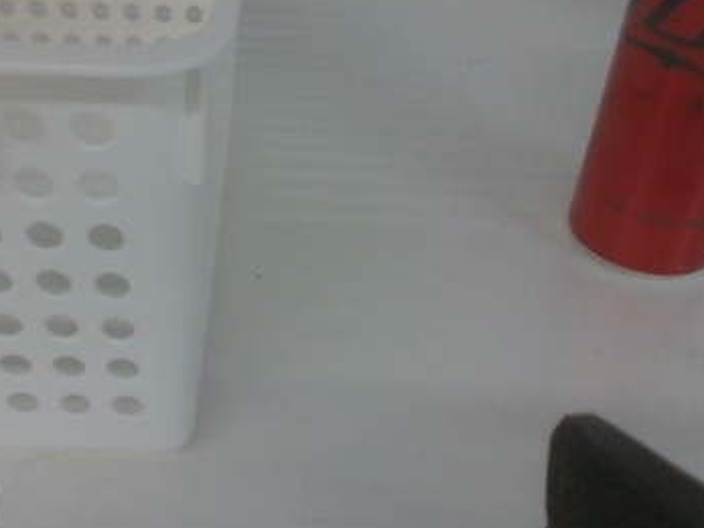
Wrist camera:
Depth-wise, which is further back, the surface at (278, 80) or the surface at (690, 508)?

the surface at (278, 80)

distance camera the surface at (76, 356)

238 mm

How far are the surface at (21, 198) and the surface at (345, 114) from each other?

275 mm

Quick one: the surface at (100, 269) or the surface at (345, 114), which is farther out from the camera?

the surface at (345, 114)

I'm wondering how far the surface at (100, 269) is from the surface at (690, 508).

156 mm

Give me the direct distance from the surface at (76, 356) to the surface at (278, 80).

282 mm

